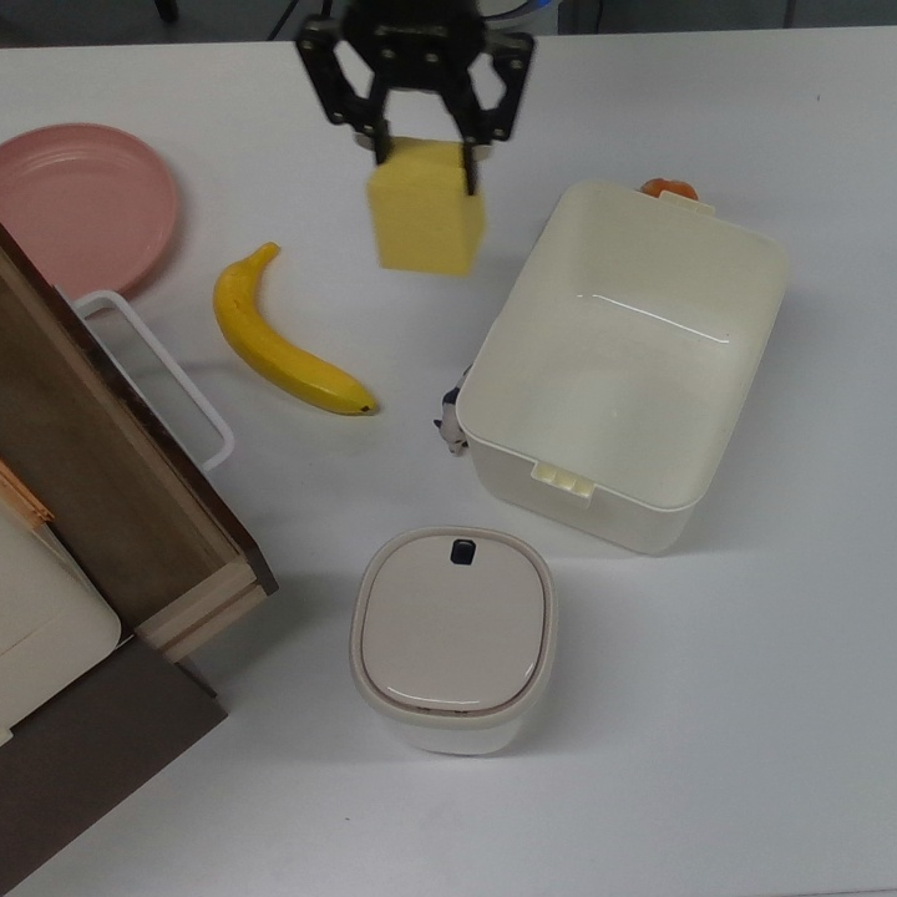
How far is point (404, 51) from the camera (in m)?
0.644
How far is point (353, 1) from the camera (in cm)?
61.0
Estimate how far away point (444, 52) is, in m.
0.642
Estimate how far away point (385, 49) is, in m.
0.636
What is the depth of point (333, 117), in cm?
68.2
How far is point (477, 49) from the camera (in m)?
0.640
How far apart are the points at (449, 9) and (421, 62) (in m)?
0.042
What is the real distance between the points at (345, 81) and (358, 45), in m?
0.043
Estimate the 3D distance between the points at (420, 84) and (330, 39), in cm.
5.7
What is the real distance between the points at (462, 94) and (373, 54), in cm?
5.7
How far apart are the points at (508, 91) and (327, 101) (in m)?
0.113
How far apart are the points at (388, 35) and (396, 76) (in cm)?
2.6
